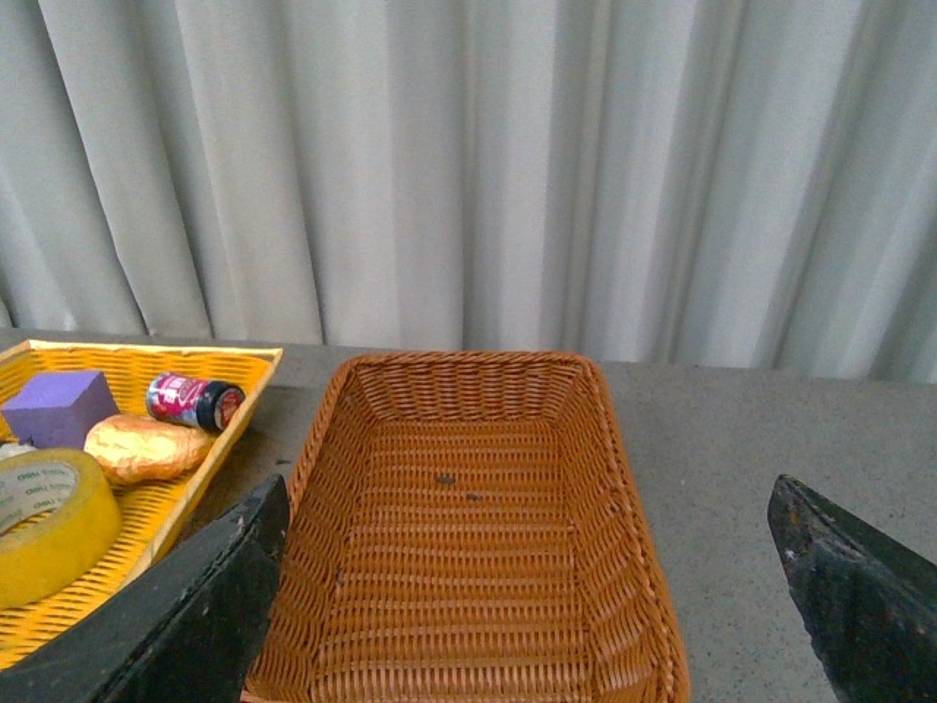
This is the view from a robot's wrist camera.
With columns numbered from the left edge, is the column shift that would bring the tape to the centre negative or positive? positive
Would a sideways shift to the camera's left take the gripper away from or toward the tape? toward
